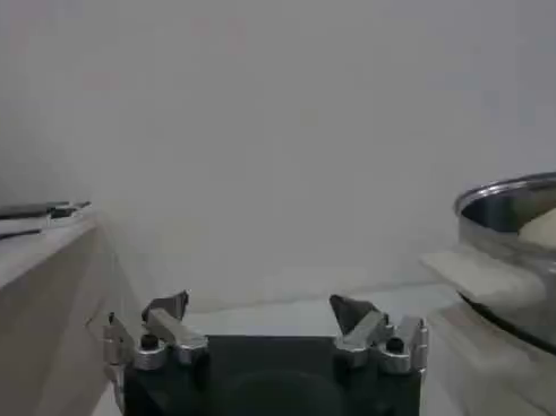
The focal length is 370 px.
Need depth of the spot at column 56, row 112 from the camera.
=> 24.2 in
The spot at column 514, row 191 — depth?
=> 16.8 in
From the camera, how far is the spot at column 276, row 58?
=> 23.8 in
